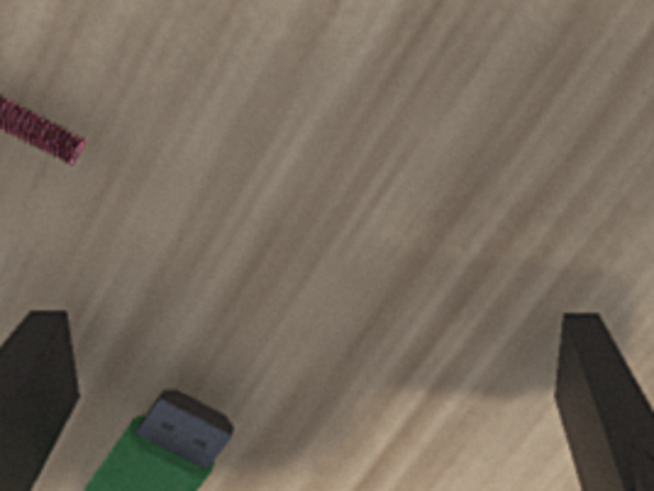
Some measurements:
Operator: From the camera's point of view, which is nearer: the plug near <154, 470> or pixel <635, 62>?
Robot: Pixel <635, 62>.
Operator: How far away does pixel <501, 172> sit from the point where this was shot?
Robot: 136 millimeters.
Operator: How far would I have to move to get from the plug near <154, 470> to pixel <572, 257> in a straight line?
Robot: 79 millimeters.
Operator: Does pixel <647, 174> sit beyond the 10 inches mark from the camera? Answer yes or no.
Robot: No.
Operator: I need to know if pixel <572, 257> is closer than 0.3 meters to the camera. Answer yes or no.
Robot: Yes.
